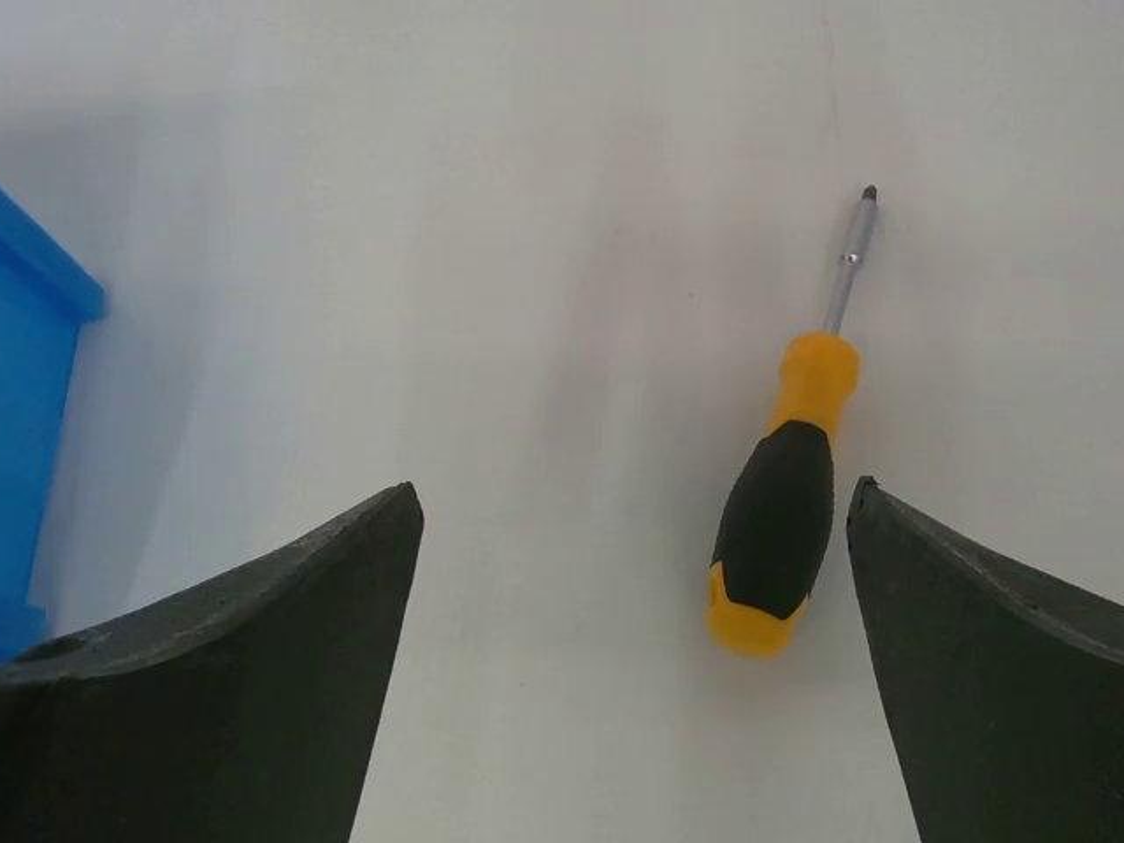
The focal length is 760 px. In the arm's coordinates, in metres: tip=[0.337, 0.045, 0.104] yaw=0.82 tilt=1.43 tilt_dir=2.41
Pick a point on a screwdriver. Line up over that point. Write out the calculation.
Screwdriver: pixel (801, 439)
Spot straight below the gripper: (659, 635)
Error right in the picture: about 0.045 m
Error up in the picture: about 0.050 m
Picture right, in the arm's axes = (cos(yaw), sin(yaw)) = (cos(0.82), sin(0.82)) = (0.682, 0.731)
Picture up, in the arm's axes = (-sin(yaw), cos(yaw)) = (-0.731, 0.682)
Move = error right * picture right + error up * picture up = 0.045 * (0.682, 0.731) + 0.050 * (-0.731, 0.682) = (-0.006, 0.067) m
Goal = tip + move = (0.337, 0.045) + (-0.006, 0.067) = (0.331, 0.112) m
Length of the move = sqrt((-0.006)^2 + 0.067^2) = 0.067 m
Lined up before moving (within 0.02 m)? 0.067 >= 0.02, so no
